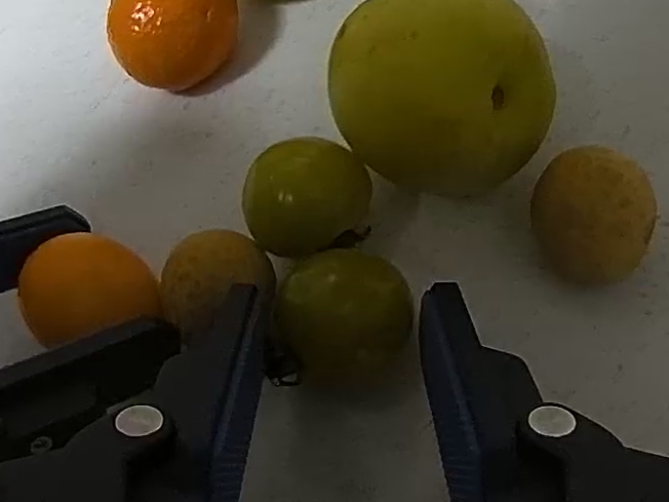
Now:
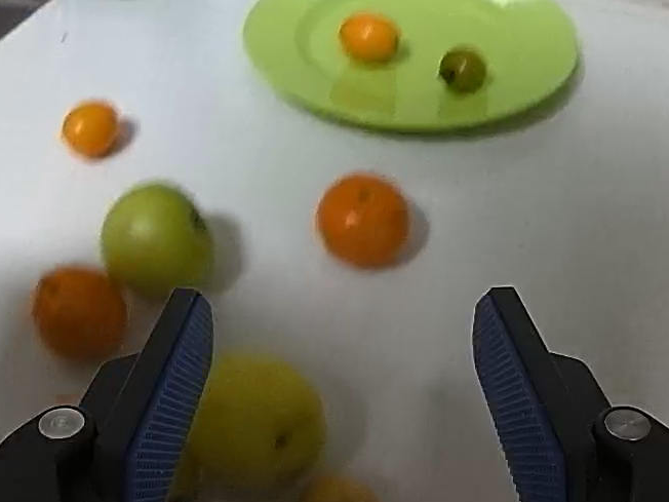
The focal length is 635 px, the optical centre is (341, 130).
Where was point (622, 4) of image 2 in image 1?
out of view
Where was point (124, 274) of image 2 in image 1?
out of view
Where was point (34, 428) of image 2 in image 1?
on the gripper
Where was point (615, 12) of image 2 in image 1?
out of view
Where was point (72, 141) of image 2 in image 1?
out of view
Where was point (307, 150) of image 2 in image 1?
out of view
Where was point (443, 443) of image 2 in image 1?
out of view
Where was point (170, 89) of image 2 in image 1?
out of view
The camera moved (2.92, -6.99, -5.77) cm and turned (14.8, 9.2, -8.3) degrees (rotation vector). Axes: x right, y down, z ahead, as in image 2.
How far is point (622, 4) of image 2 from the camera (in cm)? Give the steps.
In image 1: out of view, so can't triangulate
Estimated depth ≈ 48.3 cm
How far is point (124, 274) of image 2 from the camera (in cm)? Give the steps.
In image 1: out of view, so can't triangulate
Estimated depth ≈ 24.9 cm
